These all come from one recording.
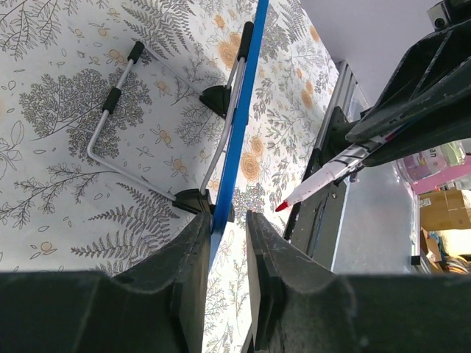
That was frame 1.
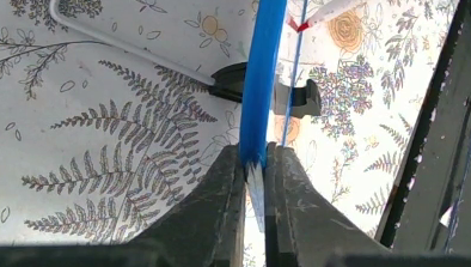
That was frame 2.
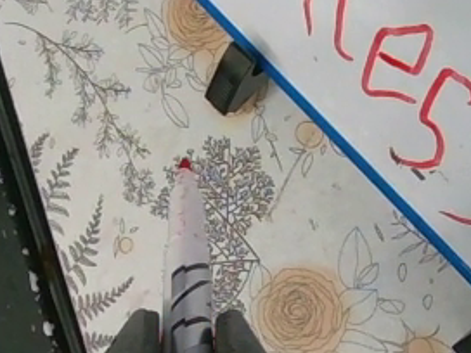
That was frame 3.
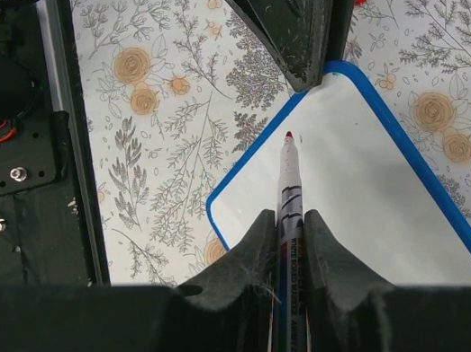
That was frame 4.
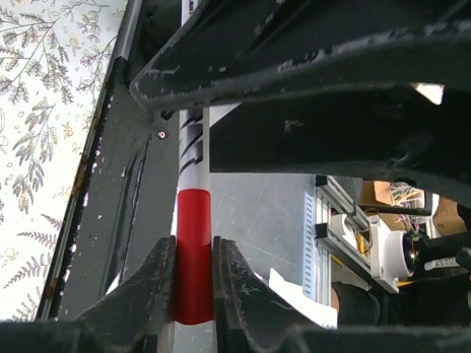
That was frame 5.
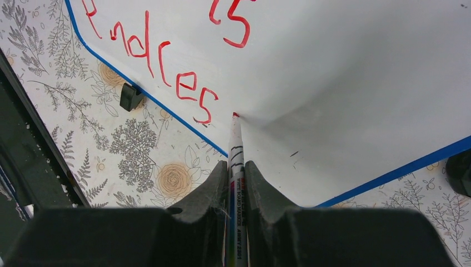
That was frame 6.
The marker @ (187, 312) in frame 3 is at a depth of 143 millimetres.
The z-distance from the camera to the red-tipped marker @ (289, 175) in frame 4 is 159 millimetres.
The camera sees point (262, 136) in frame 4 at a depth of 252 millimetres.
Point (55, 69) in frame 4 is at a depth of 430 millimetres.
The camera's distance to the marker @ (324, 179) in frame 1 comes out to 166 millimetres.
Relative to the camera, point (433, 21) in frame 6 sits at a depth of 90 millimetres.
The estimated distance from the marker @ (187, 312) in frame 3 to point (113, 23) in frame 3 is 257 millimetres.
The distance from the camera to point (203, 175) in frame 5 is 142 millimetres.
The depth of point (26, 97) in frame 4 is 405 millimetres.
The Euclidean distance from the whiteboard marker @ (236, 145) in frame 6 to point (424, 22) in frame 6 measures 110 millimetres.
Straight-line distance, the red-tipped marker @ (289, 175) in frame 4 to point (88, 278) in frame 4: 299 millimetres.
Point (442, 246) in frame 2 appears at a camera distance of 430 millimetres.
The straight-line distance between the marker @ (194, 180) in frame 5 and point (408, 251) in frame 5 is 1021 millimetres.
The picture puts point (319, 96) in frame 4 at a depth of 203 millimetres.
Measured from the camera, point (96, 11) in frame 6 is 207 millimetres away.
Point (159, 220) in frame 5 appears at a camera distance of 480 millimetres.
